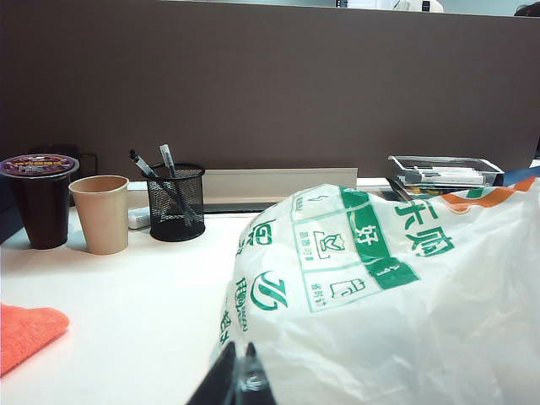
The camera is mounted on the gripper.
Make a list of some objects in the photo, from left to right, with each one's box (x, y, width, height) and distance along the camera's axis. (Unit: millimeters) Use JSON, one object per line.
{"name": "orange cloth", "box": [0, 304, 69, 71], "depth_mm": 358}
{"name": "dark sealed cup", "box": [0, 154, 78, 95], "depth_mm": 485}
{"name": "black mug", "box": [28, 143, 70, 38], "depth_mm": 710}
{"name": "brown paper cup", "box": [69, 176, 60, 79], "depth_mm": 491}
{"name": "white eraser", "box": [128, 207, 22, 23], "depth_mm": 608}
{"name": "pen", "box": [130, 149, 27, 28], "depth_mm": 547}
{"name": "black mesh pen holder", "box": [143, 164, 62, 77], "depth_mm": 567}
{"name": "pen", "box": [159, 143, 36, 83], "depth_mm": 606}
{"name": "clear plastic box", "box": [388, 155, 116, 33], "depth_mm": 693}

